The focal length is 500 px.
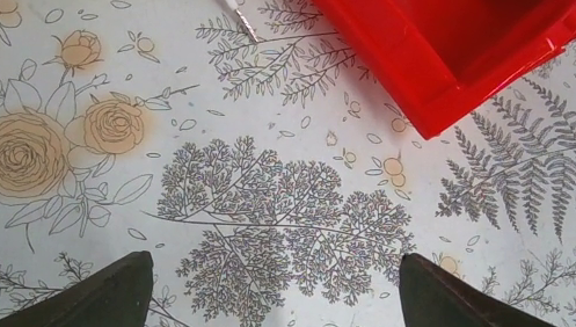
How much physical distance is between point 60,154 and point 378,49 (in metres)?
0.15

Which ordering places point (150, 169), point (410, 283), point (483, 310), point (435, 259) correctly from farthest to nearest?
point (435, 259), point (150, 169), point (410, 283), point (483, 310)

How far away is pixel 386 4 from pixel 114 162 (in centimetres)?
14.4

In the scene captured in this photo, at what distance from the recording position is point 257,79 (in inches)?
10.08

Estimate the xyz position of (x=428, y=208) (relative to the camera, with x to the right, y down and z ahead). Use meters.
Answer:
(0.075, 0.024, 0.265)

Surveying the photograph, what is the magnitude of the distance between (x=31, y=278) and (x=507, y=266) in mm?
237

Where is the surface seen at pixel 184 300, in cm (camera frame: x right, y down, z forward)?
(-4.6, 6.1, 21.7)

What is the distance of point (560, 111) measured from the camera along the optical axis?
0.31 meters

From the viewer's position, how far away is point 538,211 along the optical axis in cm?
28.6

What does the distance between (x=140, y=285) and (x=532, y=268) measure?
228 mm

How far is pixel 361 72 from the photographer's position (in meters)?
0.28

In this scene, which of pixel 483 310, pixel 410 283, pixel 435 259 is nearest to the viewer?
pixel 483 310

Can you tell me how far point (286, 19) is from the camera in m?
0.27

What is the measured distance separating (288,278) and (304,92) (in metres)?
0.10

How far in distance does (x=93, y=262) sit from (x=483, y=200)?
0.20 meters

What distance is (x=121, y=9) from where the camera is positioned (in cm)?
24.4

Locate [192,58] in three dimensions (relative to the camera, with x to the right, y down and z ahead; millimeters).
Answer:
(-47, -51, 249)

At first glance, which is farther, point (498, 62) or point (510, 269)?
point (510, 269)

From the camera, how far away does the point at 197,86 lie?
24.5cm

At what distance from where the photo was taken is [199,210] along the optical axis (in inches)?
9.05

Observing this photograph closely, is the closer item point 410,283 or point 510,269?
point 410,283

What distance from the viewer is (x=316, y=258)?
240 mm
